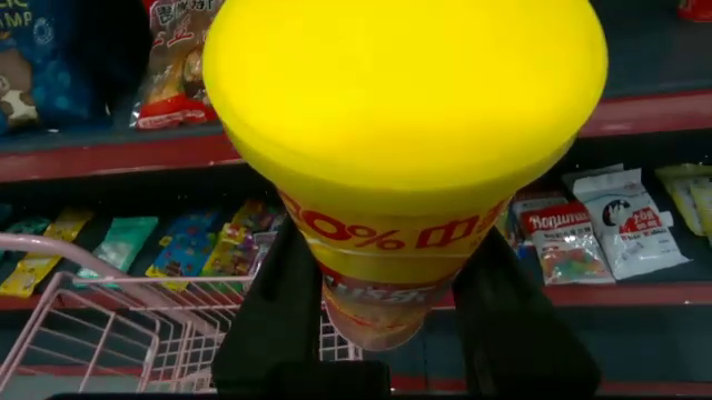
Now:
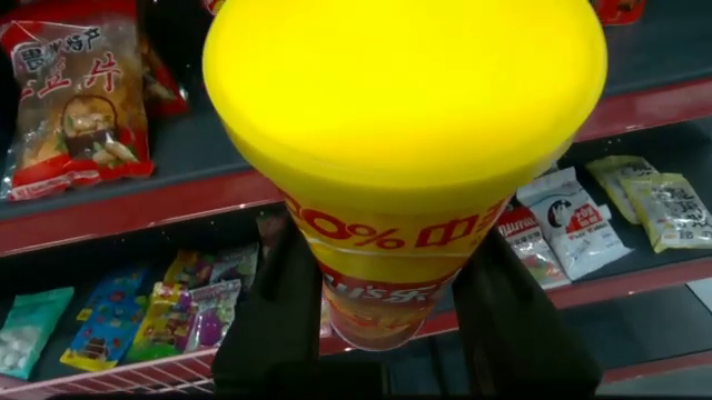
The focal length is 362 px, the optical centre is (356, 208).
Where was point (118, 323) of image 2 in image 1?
[192, 252]
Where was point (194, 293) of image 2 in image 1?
[256, 237]
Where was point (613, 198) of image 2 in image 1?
[679, 206]
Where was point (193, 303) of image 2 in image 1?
[254, 246]
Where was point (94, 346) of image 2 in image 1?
[172, 266]
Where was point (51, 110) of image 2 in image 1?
[175, 58]
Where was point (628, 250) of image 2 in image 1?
[685, 259]
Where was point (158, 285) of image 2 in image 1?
[227, 225]
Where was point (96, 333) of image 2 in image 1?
[174, 257]
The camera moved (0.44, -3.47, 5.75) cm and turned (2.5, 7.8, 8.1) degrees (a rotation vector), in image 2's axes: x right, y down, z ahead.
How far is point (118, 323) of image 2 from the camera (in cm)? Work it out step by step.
Match in image 1: (192, 252)
Lens distortion: small
Without the rotation = (192, 252) rotated by (-2.5, -7.8, -8.1) degrees = (137, 300)
Shift in y = 300 - 323 = -23 px
Pixels from centre = 300 - 208 = 92 px
Depth = (focal length * move down - pixels from centre * move ahead) / shift = (362 * (-3.47) - 92 * 5.75) / (-23) = (-1256.14 - 529) / (-23) = -1785.14 / (-23) = 77.6 cm
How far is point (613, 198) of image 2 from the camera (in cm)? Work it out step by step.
Match in image 1: (679, 206)
Lens distortion: small
Without the rotation = (679, 206) rotated by (-2.5, -7.8, -8.1) degrees = (597, 184)
Shift in x = 597 - 613 = -16 px
Pixels from centre = 597 - 356 = 241 px
Depth = (focal length * move right - pixels from centre * move ahead) / shift = (362 * 0.44 - 241 * 5.75) / (-16) = (159.28 - 1385.75) / (-16) = -1226.47 / (-16) = 76.7 cm
